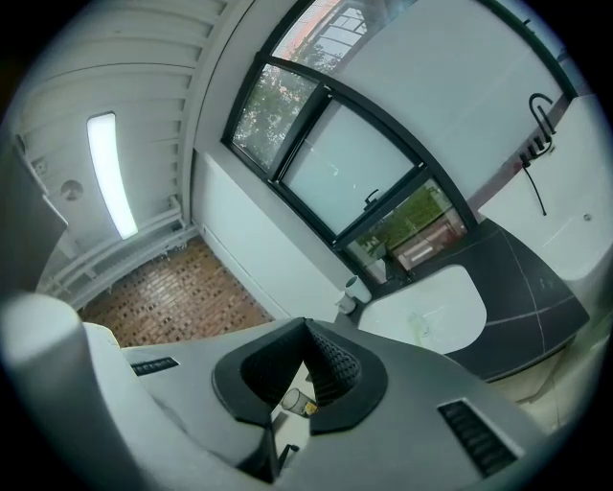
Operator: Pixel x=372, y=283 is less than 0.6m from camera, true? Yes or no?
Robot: no
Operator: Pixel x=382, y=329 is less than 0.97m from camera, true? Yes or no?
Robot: yes
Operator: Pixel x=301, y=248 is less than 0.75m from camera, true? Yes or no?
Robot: no
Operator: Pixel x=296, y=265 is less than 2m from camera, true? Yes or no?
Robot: yes
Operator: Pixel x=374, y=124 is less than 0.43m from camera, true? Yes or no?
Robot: no
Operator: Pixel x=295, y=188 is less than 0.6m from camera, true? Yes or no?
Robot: no
